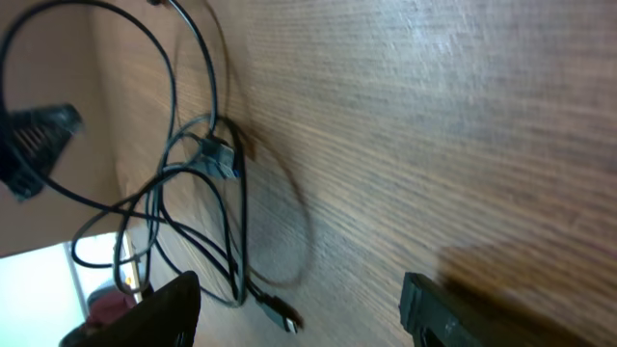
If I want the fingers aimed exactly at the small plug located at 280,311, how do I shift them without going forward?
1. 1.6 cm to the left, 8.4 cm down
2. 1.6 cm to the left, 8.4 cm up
1
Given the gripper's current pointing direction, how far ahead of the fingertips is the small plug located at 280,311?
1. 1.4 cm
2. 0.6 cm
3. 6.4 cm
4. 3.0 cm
3
